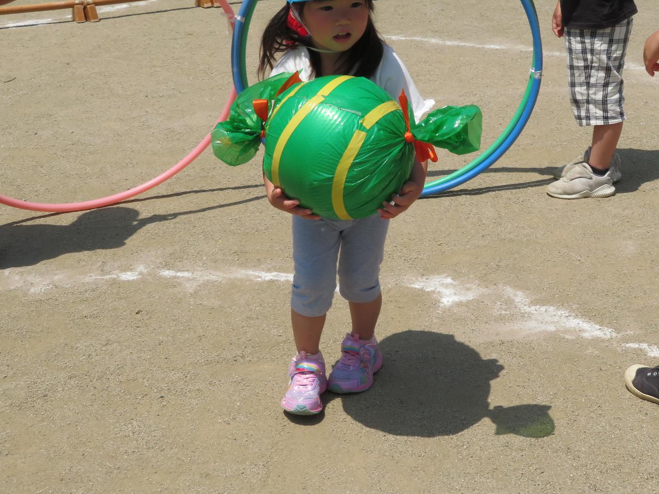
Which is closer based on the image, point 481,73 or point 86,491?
point 86,491

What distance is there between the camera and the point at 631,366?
156 inches

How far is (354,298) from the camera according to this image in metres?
3.78

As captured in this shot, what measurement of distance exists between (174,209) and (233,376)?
1.80 metres

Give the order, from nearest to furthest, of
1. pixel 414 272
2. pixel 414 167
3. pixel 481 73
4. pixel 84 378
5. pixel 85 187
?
pixel 414 167
pixel 84 378
pixel 414 272
pixel 85 187
pixel 481 73

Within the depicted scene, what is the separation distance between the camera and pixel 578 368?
4.01 metres

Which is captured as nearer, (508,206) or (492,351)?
(492,351)

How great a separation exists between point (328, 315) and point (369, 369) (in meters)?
0.61

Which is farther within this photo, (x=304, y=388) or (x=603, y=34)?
(x=603, y=34)

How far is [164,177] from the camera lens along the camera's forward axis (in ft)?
19.0

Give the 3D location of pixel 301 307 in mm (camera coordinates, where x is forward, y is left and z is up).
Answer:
(3702, 102, -223)

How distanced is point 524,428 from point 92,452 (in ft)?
5.11

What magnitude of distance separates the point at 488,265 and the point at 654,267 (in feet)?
2.58

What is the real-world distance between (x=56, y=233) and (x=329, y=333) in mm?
1924

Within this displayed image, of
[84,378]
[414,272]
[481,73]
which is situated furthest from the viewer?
[481,73]

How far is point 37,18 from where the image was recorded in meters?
9.29

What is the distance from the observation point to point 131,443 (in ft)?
12.0

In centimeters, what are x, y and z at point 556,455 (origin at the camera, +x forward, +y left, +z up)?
(351, -79, -73)

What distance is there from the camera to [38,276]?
4.96m

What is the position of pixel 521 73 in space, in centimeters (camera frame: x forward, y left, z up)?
(738, -143, 129)

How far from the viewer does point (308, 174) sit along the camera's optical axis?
3.14 m

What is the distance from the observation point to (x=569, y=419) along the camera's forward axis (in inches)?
146

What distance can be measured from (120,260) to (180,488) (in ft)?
6.22
